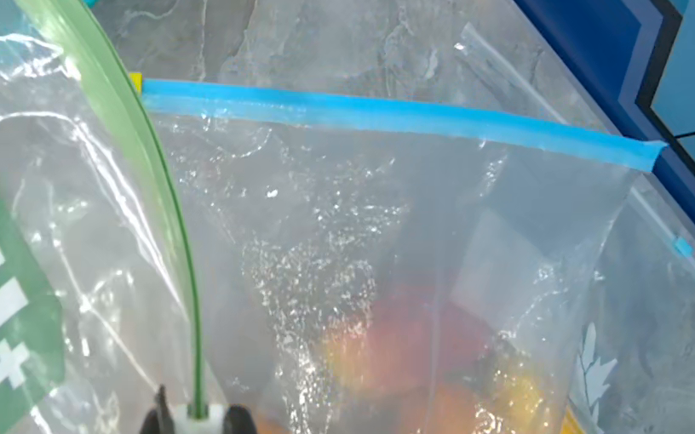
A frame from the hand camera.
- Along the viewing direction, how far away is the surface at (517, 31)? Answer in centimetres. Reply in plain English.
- The surface at (517, 31) appears at a camera distance of 50.9 cm.
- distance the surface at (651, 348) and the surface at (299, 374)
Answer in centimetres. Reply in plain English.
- The Euclidean distance from the surface at (651, 348) to the surface at (299, 374) measures 38.2 cm.
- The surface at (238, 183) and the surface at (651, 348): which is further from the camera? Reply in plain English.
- Between the surface at (238, 183) and the surface at (651, 348), the more distant from the lens is the surface at (651, 348).
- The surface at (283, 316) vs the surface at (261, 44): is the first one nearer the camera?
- yes
